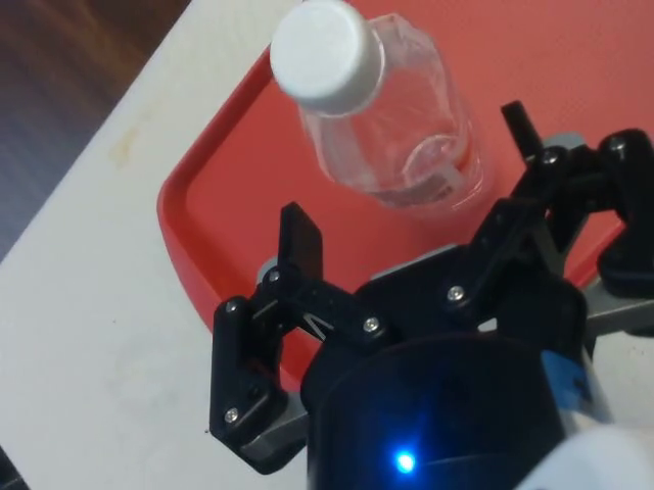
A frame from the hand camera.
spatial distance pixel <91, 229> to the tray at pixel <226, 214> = 0.13 metres
